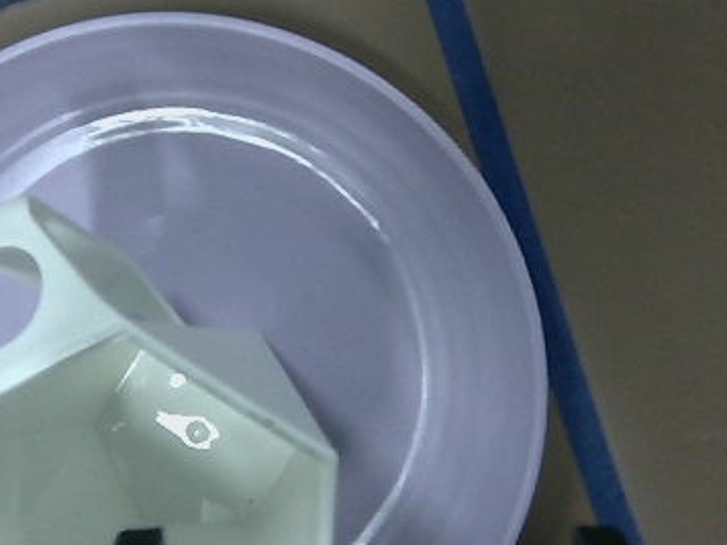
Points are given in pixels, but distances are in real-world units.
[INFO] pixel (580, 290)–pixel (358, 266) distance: 6.4 cm.
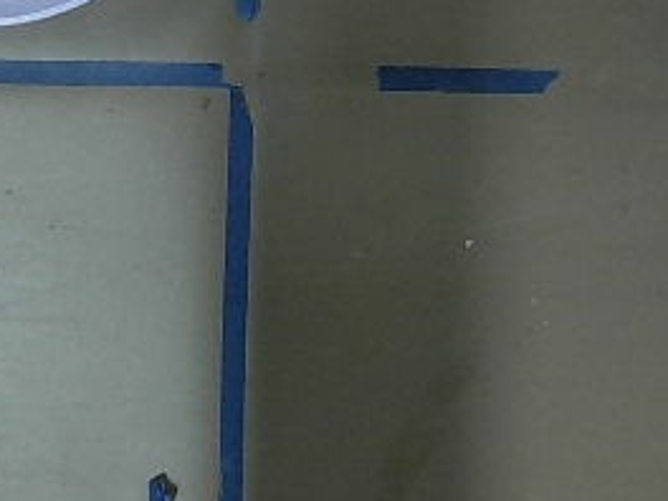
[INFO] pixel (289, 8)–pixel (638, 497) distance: 25.9 cm.
